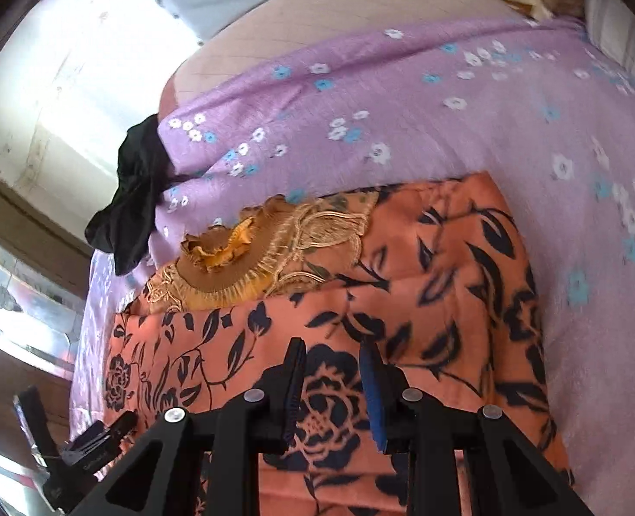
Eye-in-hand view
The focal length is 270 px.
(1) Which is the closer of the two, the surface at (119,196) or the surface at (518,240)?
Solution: surface at (518,240)
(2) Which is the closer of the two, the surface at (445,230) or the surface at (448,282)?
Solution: surface at (448,282)
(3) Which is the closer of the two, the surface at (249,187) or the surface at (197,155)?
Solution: surface at (249,187)
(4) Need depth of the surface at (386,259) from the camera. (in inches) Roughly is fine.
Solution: 6
